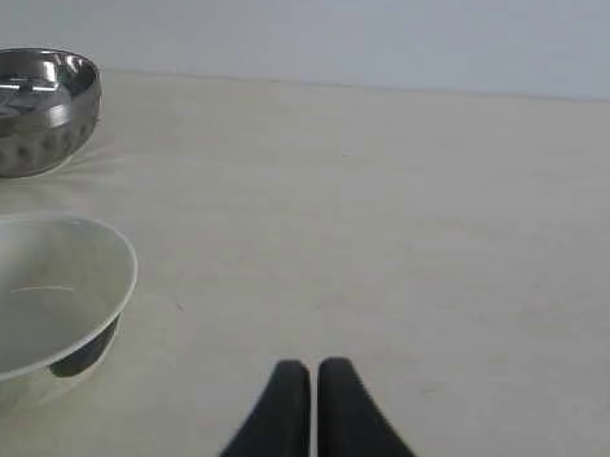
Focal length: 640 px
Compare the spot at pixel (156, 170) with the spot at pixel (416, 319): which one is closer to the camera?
The spot at pixel (416, 319).
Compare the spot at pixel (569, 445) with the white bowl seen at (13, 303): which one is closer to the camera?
The spot at pixel (569, 445).
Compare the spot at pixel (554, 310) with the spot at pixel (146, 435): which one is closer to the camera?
The spot at pixel (146, 435).
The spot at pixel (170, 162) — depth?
528 mm.
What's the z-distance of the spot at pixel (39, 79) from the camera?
541 mm.
